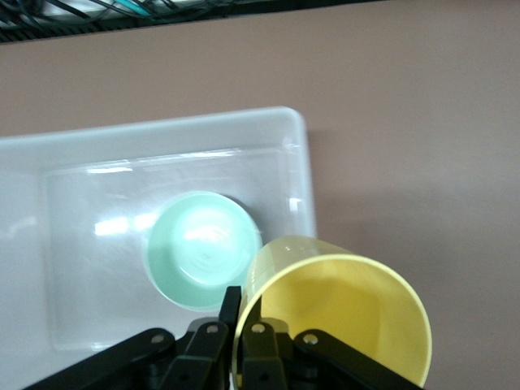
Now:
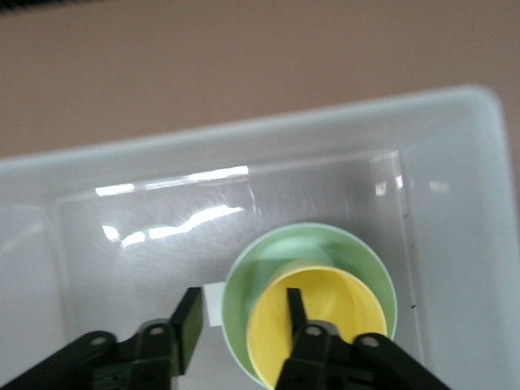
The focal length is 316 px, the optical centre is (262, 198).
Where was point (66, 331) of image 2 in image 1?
[46, 268]
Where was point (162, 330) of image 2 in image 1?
on the gripper
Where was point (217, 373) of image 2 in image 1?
[150, 303]
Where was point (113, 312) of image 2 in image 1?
[80, 256]
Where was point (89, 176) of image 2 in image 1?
[66, 156]
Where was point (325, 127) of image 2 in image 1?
[208, 130]
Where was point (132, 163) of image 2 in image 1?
[92, 148]
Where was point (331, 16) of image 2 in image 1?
[245, 54]
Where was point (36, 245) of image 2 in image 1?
[30, 205]
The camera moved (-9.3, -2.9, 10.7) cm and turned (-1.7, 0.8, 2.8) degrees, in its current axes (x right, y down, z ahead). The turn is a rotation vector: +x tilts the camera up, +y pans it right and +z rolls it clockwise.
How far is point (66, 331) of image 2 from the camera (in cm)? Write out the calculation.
Same point in image 1: (46, 268)
Lens distortion: small
With the camera's turn undone = (46, 268) rotated by (1.7, -0.8, -2.8) degrees = (44, 269)
Disparity in y = 269 − 331 = -62 px
Pixels from centre = 269 − 198 = 71 px
Depth = (focal length × move down − pixels from centre × move ahead) ÷ disparity = (316 × (-2.9) − 71 × 10.7) ÷ (-62) = (-916.4 − 759.7) ÷ (-62) = -1676.1 ÷ (-62) = 27.0 cm
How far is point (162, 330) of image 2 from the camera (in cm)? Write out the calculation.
Same point in image 1: it moves with the camera, so can't triangulate
Estimated depth ≈ 11.8 cm
